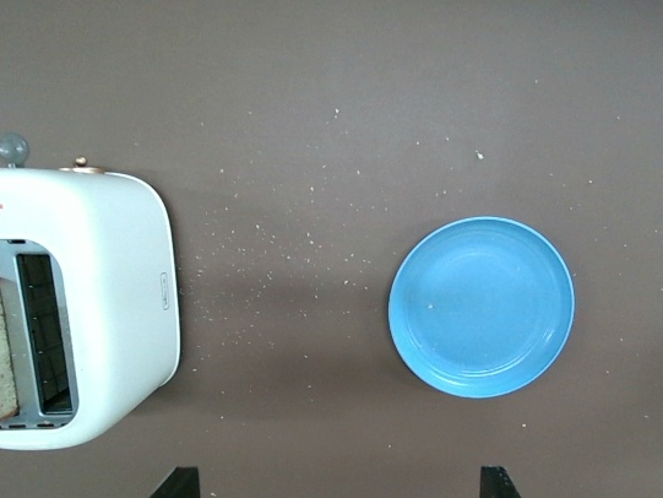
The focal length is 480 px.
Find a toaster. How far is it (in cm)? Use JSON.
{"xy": [75, 242], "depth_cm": 34.5}
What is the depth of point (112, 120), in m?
0.479
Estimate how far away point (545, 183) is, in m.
0.502
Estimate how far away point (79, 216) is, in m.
0.347
